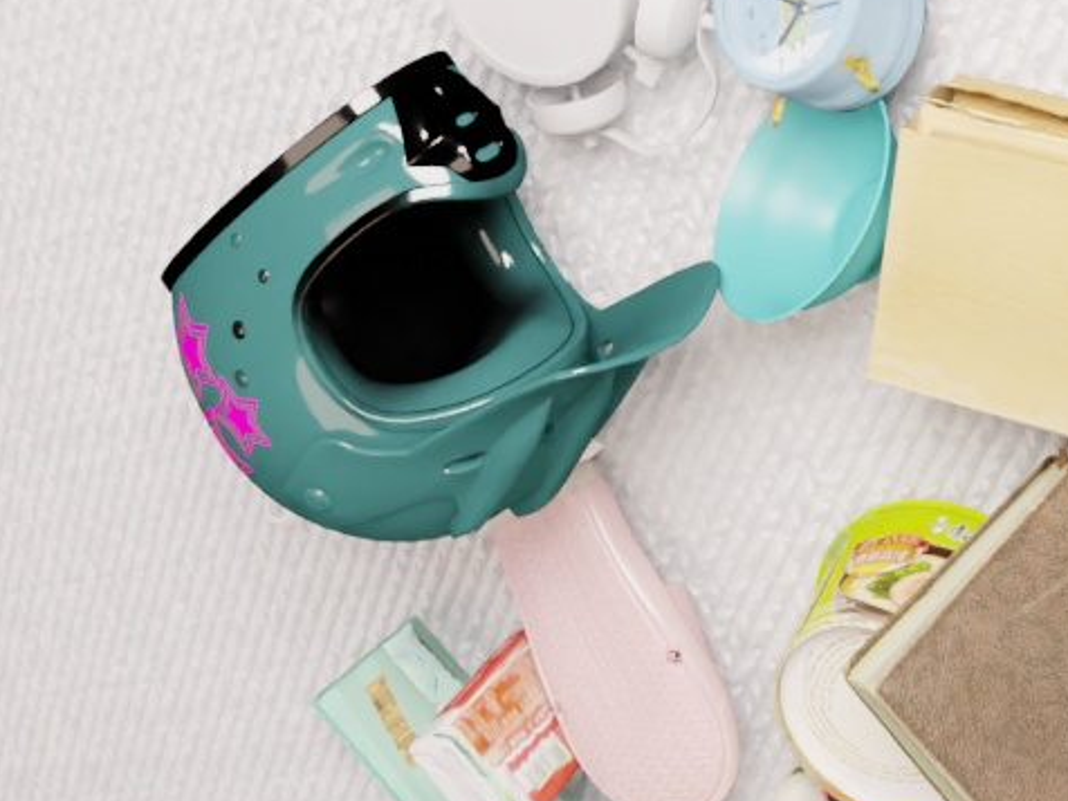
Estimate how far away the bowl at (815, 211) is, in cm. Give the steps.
Opposite edges: (780, 100), (780, 320)
Real size across the line of sight ≈ 10.1 cm
Size in the image = 320 - 100 = 220 px
Focal length ≈ 2060 px
Depth = focal length × real size / size in the image = 2060 × 10.1 / 220 = 94.6 cm
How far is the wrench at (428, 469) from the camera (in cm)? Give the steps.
Opposite edges: (250, 480), (607, 413)
Real size across the line of sight ≈ 19.9 cm
Size in the image = √((607 - 250)² + (480 - 413)²) = 363 px
Depth = focal length × real size / size in the image = 2060 × 19.9 / 363 = 112.9 cm
